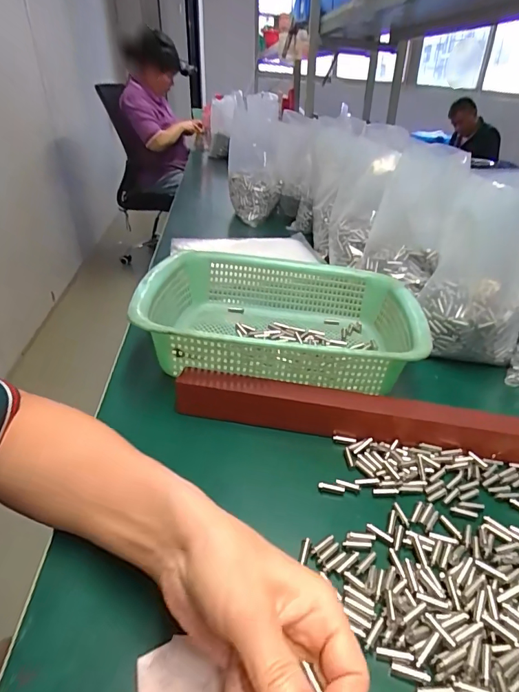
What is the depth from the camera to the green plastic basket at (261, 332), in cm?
48.2
